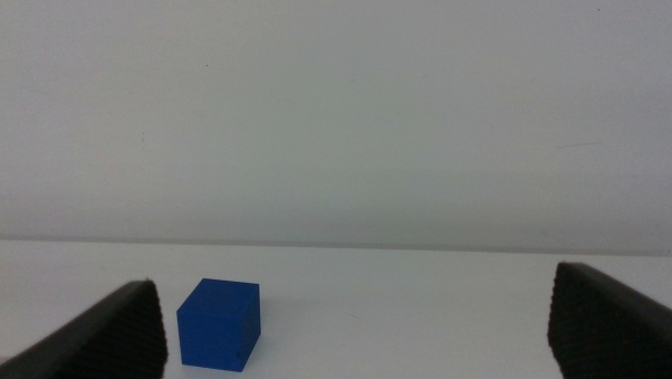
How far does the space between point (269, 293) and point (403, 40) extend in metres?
0.310

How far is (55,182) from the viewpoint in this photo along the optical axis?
0.629 meters

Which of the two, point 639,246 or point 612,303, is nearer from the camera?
point 612,303

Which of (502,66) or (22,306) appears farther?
(502,66)

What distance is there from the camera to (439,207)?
0.638m

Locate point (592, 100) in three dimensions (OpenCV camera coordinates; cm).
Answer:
(29.5, -10.3, 58.5)

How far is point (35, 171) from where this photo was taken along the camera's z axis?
62.4cm

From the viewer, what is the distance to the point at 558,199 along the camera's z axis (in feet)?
2.074

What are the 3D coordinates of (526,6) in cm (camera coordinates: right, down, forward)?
(20.5, -19.7, 54.8)

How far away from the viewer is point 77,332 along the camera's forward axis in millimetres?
93

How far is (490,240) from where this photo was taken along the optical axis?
65.5 centimetres

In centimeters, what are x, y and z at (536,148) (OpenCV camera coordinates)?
(24.0, -4.9, 60.8)

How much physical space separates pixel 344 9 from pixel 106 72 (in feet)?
0.920

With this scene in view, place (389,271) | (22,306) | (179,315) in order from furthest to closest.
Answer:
1. (389,271)
2. (22,306)
3. (179,315)

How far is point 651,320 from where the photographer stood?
86mm

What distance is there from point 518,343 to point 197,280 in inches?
12.72

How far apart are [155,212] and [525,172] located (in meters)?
0.465

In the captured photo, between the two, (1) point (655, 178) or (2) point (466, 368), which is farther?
(1) point (655, 178)

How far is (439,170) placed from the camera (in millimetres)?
620

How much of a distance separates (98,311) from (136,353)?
1.3 centimetres

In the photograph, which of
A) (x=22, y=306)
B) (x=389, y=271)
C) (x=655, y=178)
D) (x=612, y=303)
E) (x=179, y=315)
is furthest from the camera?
(x=655, y=178)

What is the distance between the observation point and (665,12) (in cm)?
54.8

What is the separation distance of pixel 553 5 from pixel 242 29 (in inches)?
13.30
